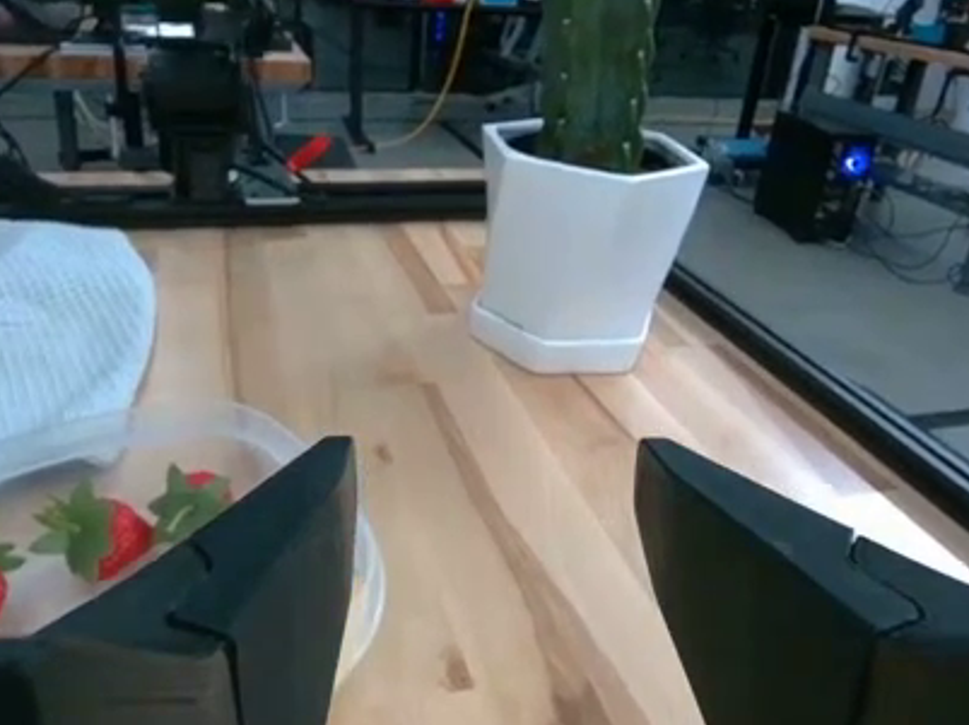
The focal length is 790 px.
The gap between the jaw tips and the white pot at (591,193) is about 342 millimetres.
